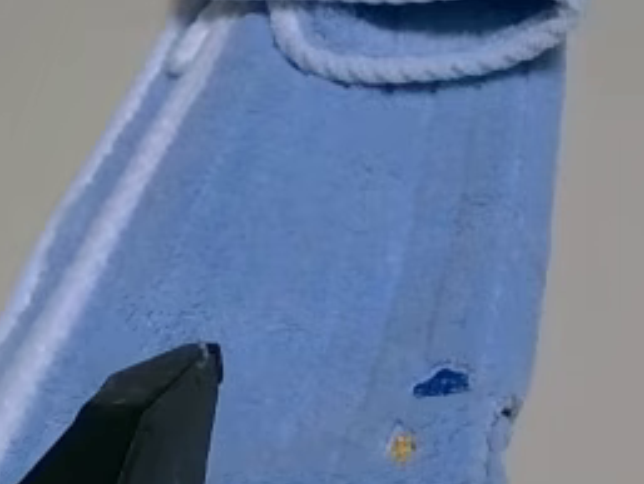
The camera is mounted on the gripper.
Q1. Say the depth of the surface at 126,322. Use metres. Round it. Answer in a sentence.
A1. The depth of the surface at 126,322 is 0.21m.

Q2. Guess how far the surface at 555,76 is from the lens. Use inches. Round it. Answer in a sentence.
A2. Relative to the camera, the surface at 555,76 sits at a depth of 11in.

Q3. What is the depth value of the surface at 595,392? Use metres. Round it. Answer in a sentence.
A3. The z-distance from the camera to the surface at 595,392 is 0.20m.

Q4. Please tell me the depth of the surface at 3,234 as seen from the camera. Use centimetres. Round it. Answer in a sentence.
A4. The distance between the lens and the surface at 3,234 is 24cm.

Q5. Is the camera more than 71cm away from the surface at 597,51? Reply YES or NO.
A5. NO

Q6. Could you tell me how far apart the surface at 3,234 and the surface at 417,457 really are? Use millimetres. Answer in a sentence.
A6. The real-world distance between the surface at 3,234 and the surface at 417,457 is approximately 115mm.

